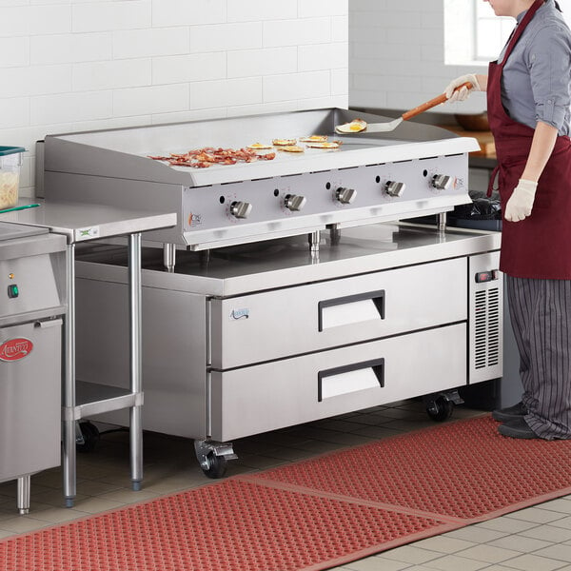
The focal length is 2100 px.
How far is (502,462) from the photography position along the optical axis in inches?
284

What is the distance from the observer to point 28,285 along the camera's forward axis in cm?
614

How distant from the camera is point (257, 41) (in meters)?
8.68

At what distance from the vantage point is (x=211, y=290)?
22.3ft

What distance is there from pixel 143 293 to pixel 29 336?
3.08ft

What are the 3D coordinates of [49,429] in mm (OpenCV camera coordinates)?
(-714, 435, 6327)

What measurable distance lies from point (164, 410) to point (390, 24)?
7821mm

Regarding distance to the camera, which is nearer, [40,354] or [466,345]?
[40,354]

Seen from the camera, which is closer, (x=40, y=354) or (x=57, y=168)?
(x=40, y=354)

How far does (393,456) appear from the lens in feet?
24.1

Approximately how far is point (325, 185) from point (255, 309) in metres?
0.67

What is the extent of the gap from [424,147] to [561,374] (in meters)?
0.98

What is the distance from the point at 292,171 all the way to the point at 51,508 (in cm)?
144

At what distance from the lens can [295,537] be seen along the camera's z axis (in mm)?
6072

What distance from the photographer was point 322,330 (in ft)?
23.7

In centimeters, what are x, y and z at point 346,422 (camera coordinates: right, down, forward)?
(24, 53, 819)

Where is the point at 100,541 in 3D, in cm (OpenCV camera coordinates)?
(-53, 74, 602)

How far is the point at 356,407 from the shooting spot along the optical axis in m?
7.51

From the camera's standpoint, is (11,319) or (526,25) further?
(526,25)

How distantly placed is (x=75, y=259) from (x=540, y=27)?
71.7 inches

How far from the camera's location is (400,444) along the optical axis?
757cm
